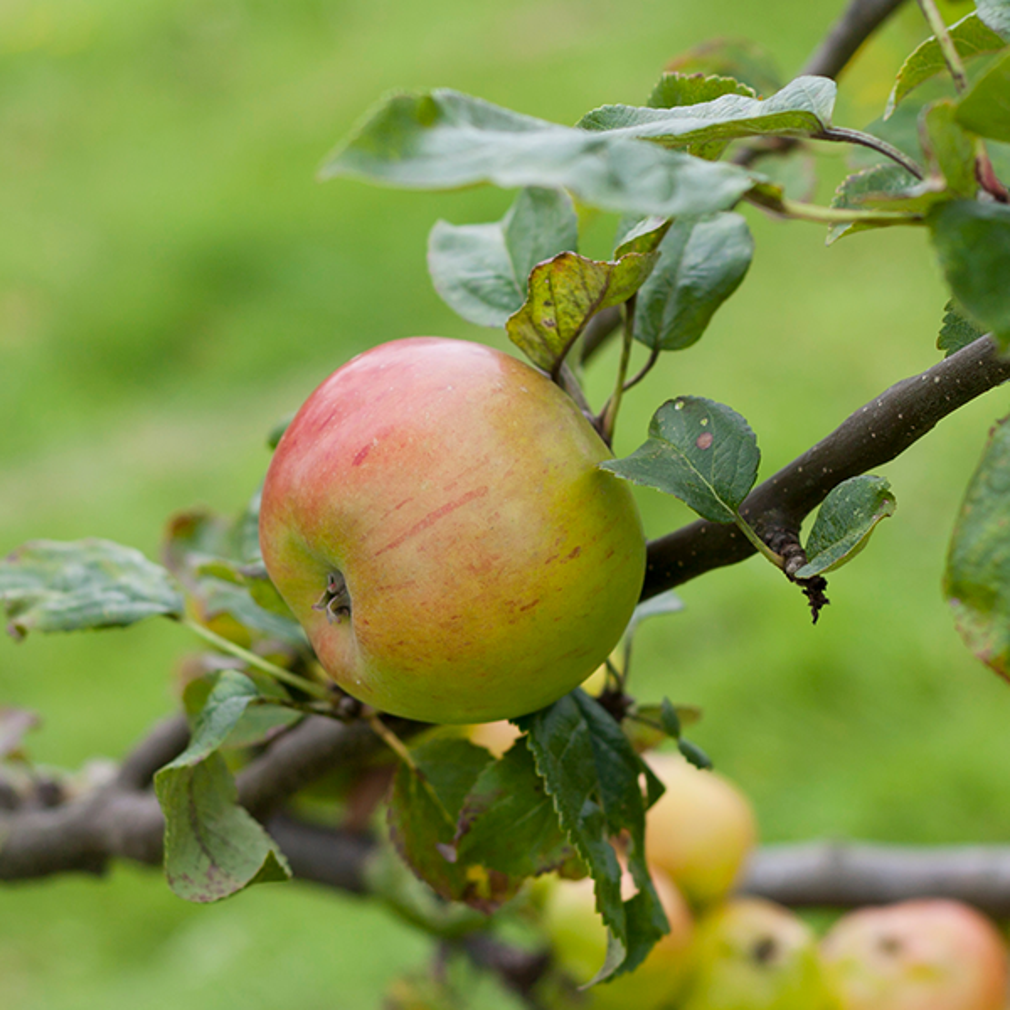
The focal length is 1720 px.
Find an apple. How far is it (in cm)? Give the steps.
Location: (451, 532)
Edges: (330, 377), (573, 687)
Size in the image = √((573 - 330)² + (687 - 377)²) = 394 px
Physical size ≈ 7.7 cm
Depth = focal length × physical size / size in the image = 1720 × 7.7 / 394 = 33.6 cm
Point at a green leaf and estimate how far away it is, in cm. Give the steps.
Location: (527, 157)
Edges: (356, 133), (749, 187)
Size in the image = √((749 - 356)² + (187 - 133)²) = 397 px
Physical size ≈ 6.1 cm
Depth = focal length × physical size / size in the image = 1720 × 6.1 / 397 = 26.4 cm
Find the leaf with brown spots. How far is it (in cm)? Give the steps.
Location: (696, 457)
Edges: (601, 463), (756, 470)
Size in the image = √((756 - 601)² + (470 - 463)²) = 155 px
Physical size ≈ 2.9 cm
Depth = focal length × physical size / size in the image = 1720 × 2.9 / 155 = 32.2 cm
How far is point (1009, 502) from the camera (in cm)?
26.8
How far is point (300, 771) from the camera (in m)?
0.419
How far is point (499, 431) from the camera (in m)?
0.332
